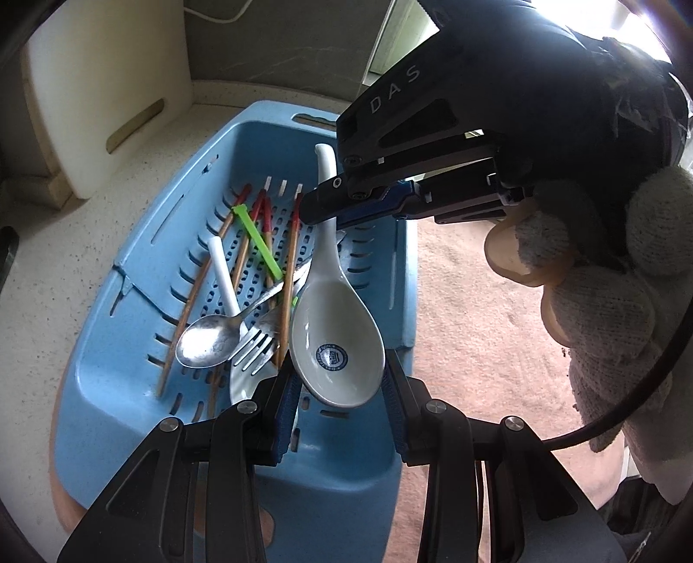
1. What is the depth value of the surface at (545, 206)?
0.062 m
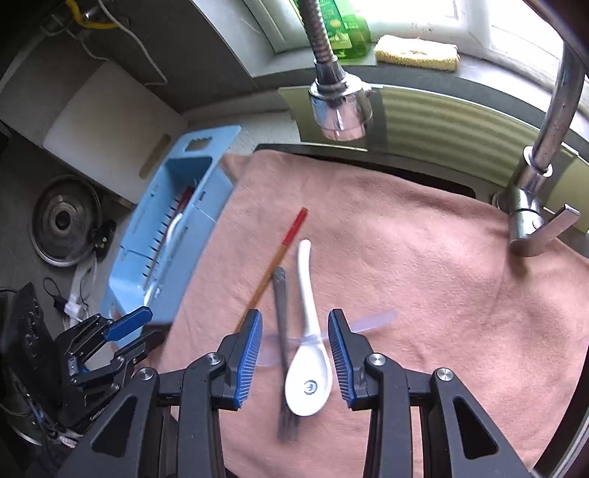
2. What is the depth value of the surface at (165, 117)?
0.503 m
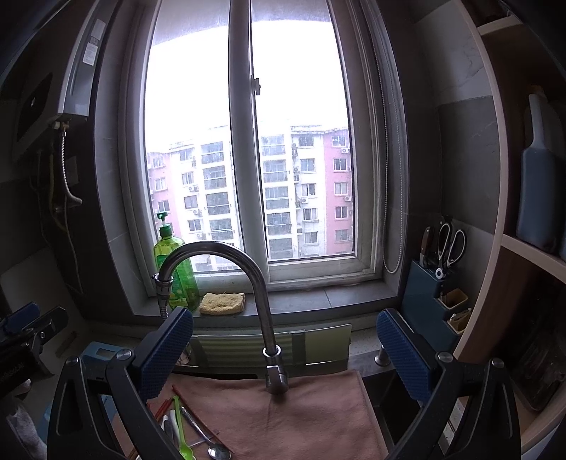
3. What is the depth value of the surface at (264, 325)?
0.371 m
